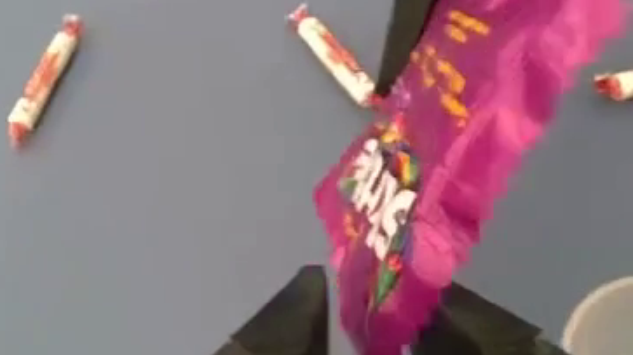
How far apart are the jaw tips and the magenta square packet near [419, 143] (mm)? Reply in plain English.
33 mm away.
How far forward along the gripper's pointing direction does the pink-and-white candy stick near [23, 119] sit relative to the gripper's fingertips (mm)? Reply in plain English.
206 mm along the approach axis.
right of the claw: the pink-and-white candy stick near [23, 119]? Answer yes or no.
No
